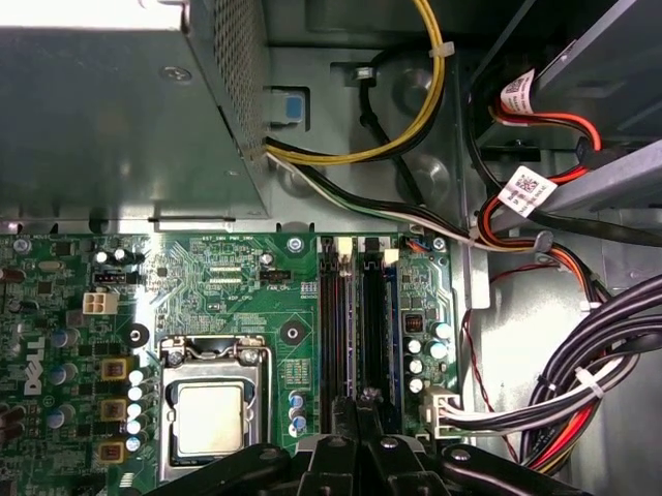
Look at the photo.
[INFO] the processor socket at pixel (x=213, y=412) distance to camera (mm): 188
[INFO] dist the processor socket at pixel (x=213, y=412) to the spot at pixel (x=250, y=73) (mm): 146
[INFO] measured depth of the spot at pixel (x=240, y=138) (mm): 121
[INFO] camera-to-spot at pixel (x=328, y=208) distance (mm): 219
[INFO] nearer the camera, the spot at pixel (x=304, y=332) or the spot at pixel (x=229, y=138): spot at pixel (x=229, y=138)
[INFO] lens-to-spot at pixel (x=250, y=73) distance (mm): 147
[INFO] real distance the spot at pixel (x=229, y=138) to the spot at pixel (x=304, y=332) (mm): 114
